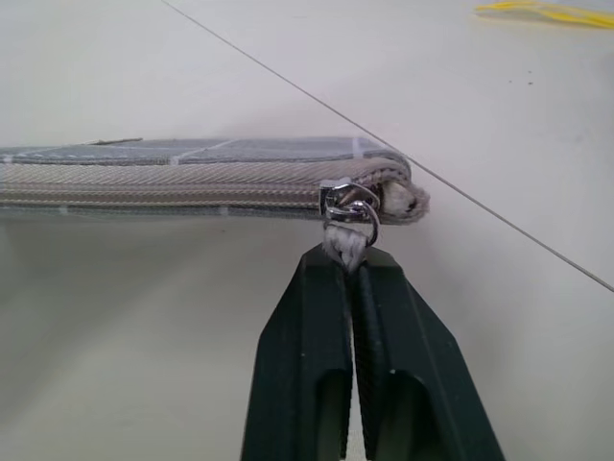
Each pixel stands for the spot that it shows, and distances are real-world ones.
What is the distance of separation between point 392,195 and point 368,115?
7.10 inches

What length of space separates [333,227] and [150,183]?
42mm

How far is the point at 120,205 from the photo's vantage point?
88 millimetres

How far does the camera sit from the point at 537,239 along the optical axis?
18.7 centimetres

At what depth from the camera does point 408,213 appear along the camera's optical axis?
0.090m

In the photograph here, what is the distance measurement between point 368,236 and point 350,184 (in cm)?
1.2

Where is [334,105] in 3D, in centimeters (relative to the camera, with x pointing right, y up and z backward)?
(2.2, 8.6, -26.1)

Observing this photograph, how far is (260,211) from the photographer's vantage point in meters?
0.086

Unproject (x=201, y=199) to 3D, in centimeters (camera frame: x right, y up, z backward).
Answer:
(-2.2, 0.7, -8.4)

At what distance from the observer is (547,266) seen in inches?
6.96

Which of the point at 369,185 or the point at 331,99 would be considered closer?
the point at 369,185

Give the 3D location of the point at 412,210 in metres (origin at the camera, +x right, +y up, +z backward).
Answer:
(0.026, 0.005, -0.090)

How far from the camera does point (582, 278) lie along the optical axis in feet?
0.566

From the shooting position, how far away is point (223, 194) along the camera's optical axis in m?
0.084

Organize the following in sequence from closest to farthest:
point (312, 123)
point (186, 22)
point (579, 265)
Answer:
point (579, 265) < point (312, 123) < point (186, 22)

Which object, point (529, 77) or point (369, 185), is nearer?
point (369, 185)

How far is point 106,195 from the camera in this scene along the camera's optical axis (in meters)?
0.087

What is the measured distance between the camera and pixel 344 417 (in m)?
0.063

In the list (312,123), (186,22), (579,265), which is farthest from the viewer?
(186,22)

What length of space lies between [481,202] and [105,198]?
183mm

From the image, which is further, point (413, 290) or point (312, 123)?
point (312, 123)

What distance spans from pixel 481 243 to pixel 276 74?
0.196 m
